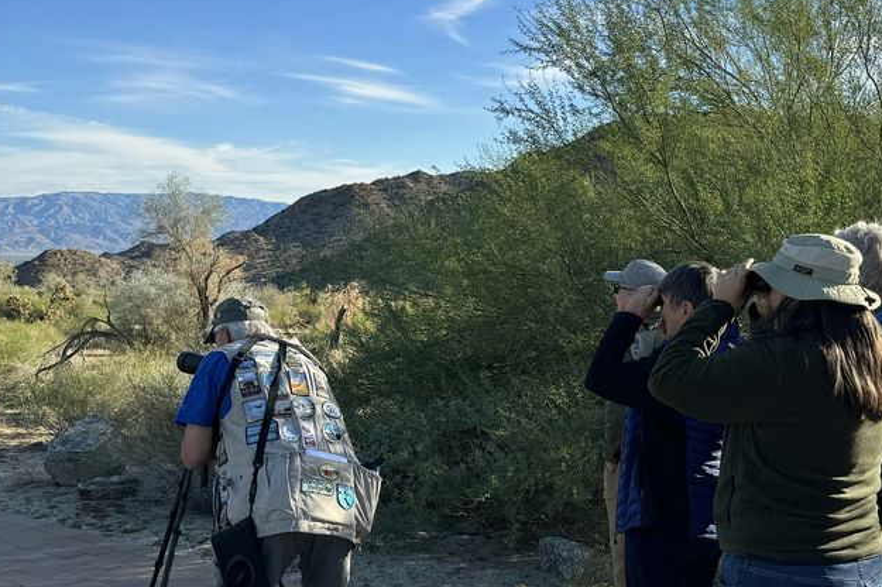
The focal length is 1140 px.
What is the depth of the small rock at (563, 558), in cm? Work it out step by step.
Endpoints: (537, 548), (596, 568)
True size ≈ 39.1 cm
Apparent size = √((596 - 537)² + (568 - 548)²) = 62 px
Distance from the camera = focal length × true size / apparent size = 1140 × 39.1 / 62 = 718.9 cm
